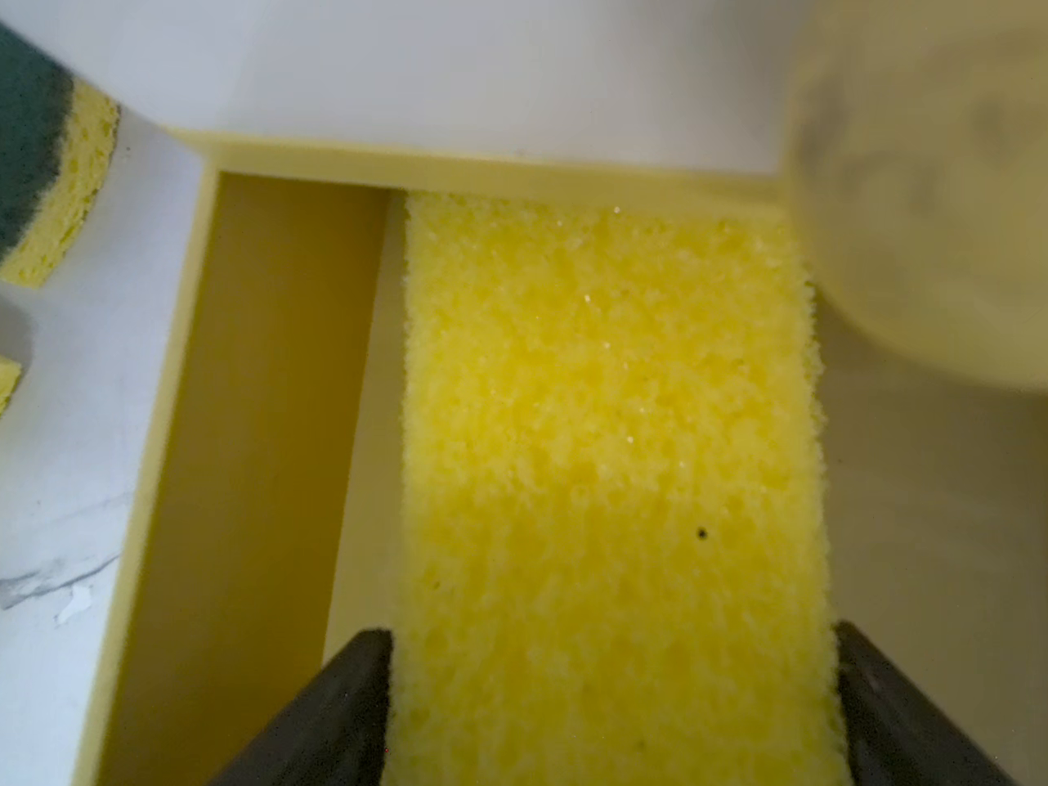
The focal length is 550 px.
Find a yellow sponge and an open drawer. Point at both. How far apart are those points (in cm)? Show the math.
Yellow sponge: at (607, 415), depth ~ 8.7 cm
Open drawer: at (265, 372), depth ~ 10.0 cm
Offset in the image plane ~ 6.2 cm
Depth offset = 10.0 - 8.7 = 1.3 cm
Total distance = sqrt(offset in the image plane**2 + depth offset**2) = sqrt(6.2**2 + 1.3**2) = 6.3 cm
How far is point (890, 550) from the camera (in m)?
0.123
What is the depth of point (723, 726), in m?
0.079
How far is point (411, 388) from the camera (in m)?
0.092
